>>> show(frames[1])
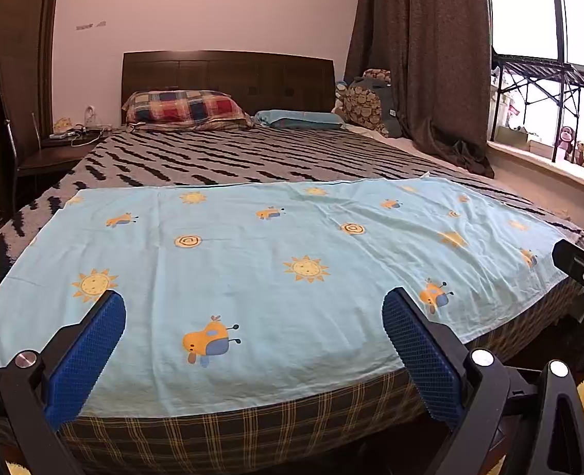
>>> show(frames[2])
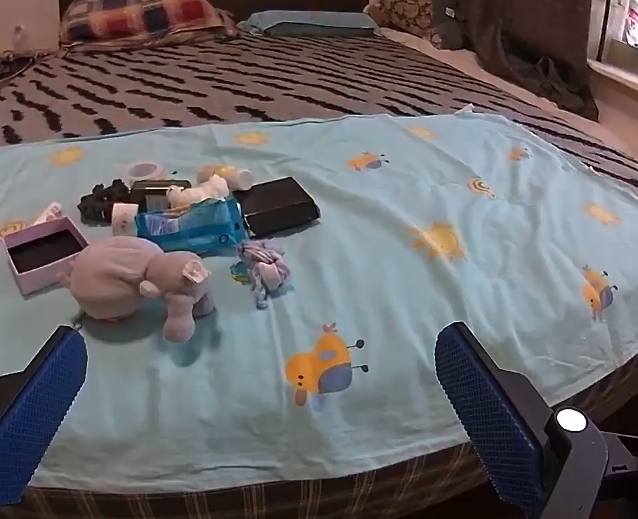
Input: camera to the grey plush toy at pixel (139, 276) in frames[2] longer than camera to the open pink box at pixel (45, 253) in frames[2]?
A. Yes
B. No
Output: B. No
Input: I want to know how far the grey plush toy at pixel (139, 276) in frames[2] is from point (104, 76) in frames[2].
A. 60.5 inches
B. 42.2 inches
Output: B. 42.2 inches
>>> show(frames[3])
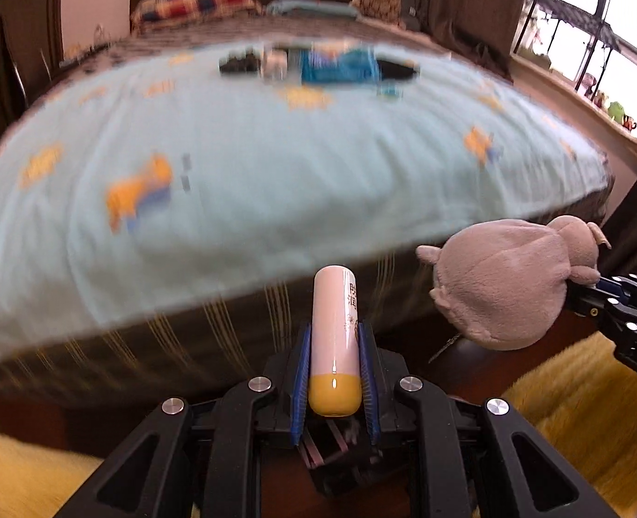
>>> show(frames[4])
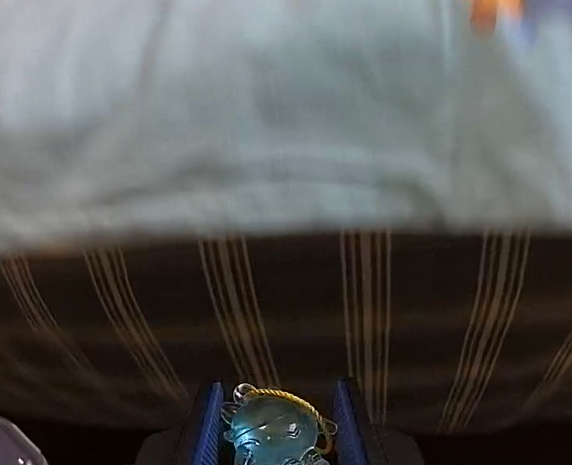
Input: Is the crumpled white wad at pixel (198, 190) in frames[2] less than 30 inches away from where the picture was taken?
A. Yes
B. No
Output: A. Yes
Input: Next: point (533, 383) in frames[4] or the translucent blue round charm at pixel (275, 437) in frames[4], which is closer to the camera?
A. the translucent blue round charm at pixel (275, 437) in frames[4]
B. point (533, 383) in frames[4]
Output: A. the translucent blue round charm at pixel (275, 437) in frames[4]
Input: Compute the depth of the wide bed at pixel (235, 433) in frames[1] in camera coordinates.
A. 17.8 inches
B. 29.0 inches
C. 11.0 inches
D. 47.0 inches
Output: C. 11.0 inches
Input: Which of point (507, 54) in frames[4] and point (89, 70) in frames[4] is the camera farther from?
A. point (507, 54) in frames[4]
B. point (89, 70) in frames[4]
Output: B. point (89, 70) in frames[4]
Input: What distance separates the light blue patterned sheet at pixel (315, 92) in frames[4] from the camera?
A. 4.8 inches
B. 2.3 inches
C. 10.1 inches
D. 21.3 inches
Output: A. 4.8 inches
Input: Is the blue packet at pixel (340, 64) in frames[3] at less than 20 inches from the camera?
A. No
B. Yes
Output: B. Yes
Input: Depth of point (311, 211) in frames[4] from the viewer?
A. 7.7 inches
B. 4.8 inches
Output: B. 4.8 inches
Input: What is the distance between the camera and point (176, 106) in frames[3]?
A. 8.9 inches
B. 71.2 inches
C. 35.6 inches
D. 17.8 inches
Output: A. 8.9 inches
